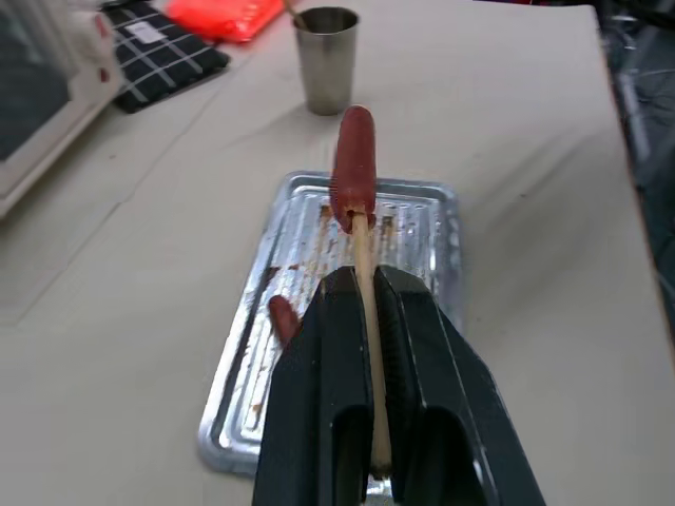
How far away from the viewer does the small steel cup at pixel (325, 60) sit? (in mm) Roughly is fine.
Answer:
366 millimetres
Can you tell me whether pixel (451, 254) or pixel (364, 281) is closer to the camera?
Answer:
pixel (364, 281)
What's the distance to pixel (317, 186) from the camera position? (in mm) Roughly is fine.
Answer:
336 millimetres
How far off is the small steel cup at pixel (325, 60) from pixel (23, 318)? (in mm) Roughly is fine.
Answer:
307 millimetres
